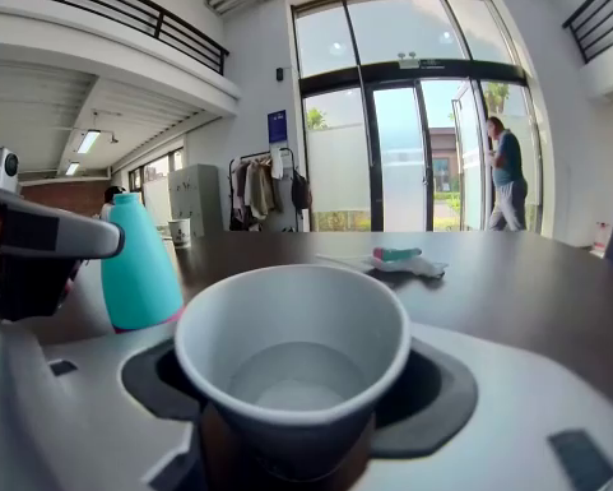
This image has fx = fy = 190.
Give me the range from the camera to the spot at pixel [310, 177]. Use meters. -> 2.739 m.
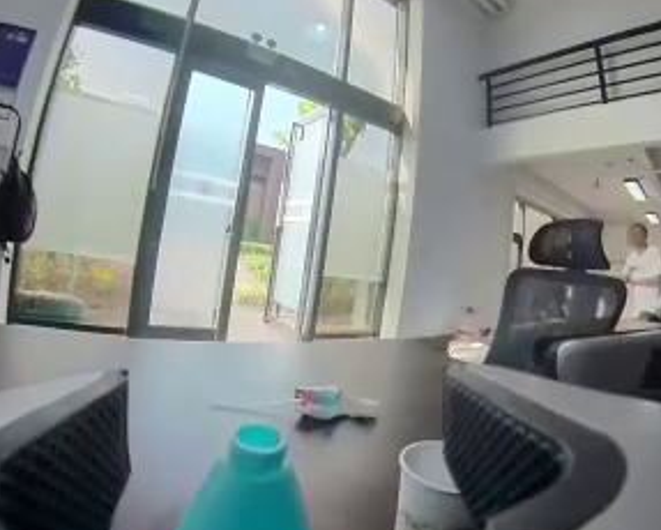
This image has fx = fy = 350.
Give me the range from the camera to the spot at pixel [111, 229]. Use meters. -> 2.287 m.
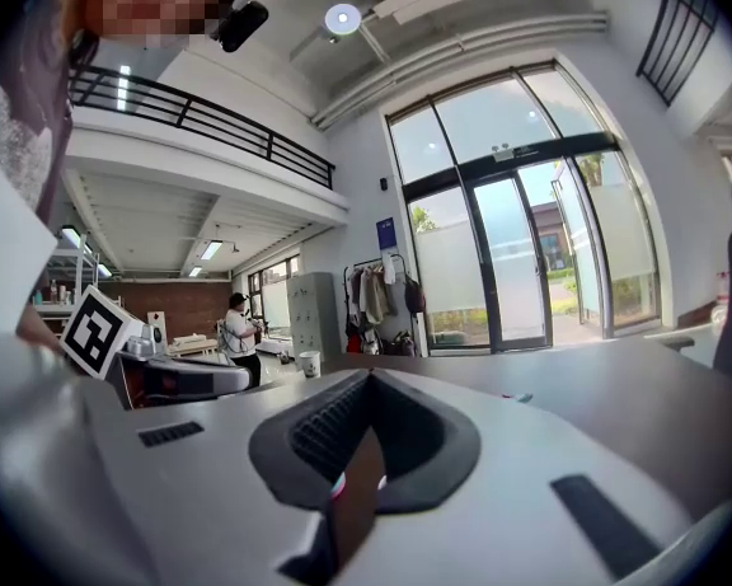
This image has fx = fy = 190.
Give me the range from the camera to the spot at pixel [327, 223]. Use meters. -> 3.103 m.
